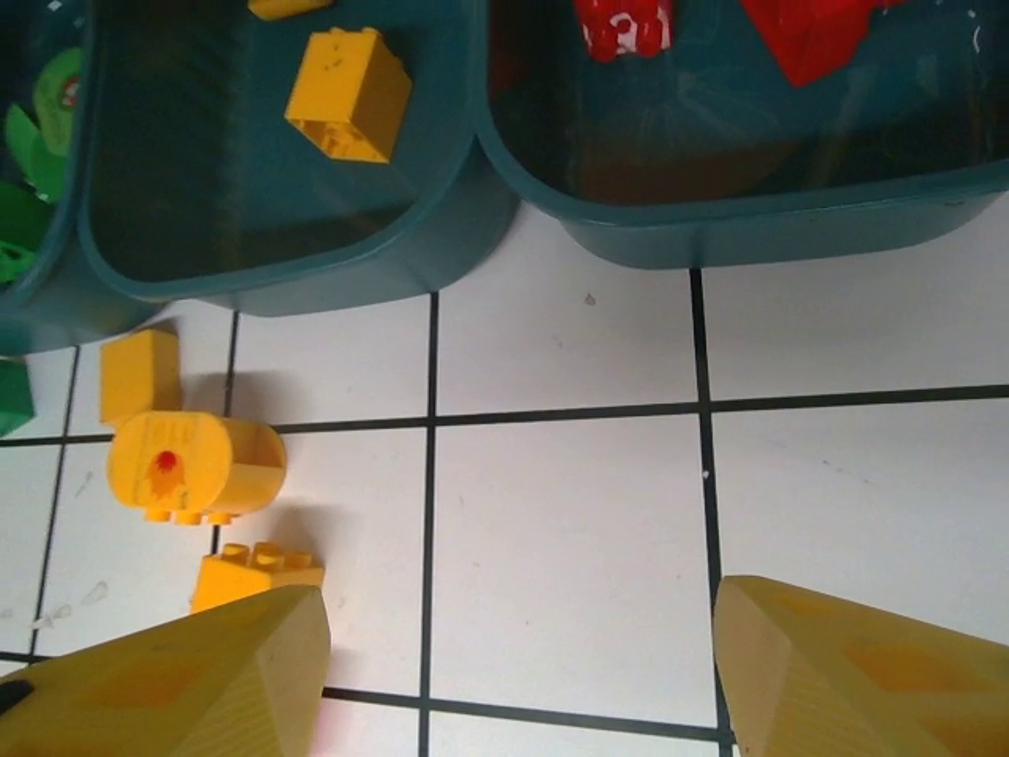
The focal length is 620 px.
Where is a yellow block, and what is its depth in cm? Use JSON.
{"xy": [352, 87], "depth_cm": 23.9}
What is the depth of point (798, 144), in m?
0.208
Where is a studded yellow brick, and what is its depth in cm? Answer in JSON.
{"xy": [142, 382], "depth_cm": 27.2}
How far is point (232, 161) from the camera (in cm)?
29.1
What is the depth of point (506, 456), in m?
0.225
